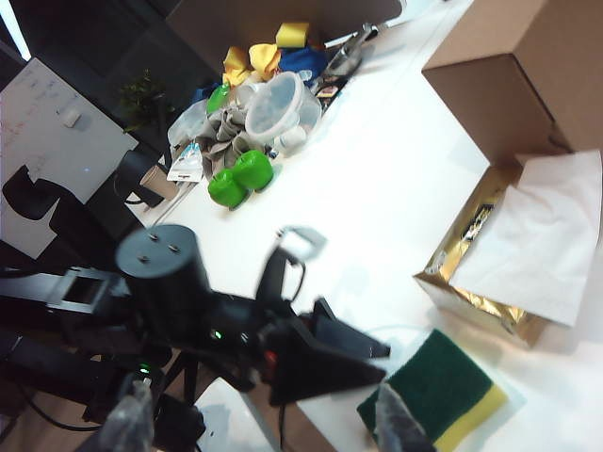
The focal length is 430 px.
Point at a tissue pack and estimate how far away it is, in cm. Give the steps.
Position in the image: (490, 273)
Endpoints: (511, 305), (562, 155)
Span in pixels = √((562 − 511)² + (305 − 155)²) = 158 px
Real span ≈ 12.3 cm
Depth = focal length × real span / span in pixels = 430 × 12.3 / 158 = 33.5 cm
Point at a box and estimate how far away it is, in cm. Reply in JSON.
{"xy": [509, 76], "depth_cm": 29.8}
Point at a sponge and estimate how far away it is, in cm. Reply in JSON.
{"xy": [443, 390], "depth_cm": 33.4}
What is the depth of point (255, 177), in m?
0.888
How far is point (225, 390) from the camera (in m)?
0.577
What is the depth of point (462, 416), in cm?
31.7
